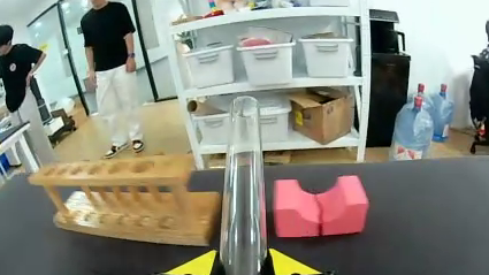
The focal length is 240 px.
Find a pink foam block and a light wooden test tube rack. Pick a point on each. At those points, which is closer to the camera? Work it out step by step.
Pink foam block: at (296, 206), depth: about 20.6 cm
Light wooden test tube rack: at (138, 198), depth: about 27.2 cm
Compare the depths: 20.6 < 27.2
Closer to the camera: pink foam block
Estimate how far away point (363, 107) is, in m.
1.35
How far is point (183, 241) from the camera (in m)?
0.23
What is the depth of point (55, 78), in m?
3.28
